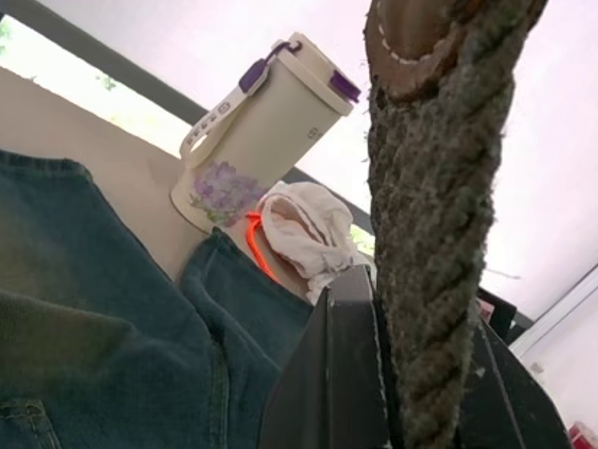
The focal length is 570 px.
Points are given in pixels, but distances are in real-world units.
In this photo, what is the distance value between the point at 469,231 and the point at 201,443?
278 millimetres

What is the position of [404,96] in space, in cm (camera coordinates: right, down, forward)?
(1.2, -1.5, 6.6)

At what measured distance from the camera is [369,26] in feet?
0.245

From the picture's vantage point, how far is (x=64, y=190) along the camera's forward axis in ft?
1.339

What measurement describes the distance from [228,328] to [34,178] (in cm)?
16.8

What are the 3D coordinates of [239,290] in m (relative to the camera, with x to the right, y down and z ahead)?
(-0.047, 0.053, 0.463)

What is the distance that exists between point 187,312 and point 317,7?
571 millimetres

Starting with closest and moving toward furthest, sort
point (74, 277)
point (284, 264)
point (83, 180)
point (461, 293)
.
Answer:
point (461, 293), point (74, 277), point (83, 180), point (284, 264)

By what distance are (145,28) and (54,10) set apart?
10.2cm

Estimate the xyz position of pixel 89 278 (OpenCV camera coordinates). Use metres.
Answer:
(-0.123, 0.032, 0.341)

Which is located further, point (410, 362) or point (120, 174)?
point (120, 174)

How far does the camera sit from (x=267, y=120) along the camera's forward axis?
0.489 metres

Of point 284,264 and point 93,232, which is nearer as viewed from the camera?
point 93,232

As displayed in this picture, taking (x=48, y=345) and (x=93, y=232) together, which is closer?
(x=48, y=345)

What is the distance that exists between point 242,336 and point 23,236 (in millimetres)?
143

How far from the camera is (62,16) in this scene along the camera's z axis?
65.7cm

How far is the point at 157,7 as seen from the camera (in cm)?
70.2

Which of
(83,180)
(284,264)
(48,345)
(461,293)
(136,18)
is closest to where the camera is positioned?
(461,293)

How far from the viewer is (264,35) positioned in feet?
2.565

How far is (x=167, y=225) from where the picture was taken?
0.483 metres

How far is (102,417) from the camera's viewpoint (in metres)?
0.274

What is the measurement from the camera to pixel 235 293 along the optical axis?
453 mm

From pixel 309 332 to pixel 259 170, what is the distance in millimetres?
437
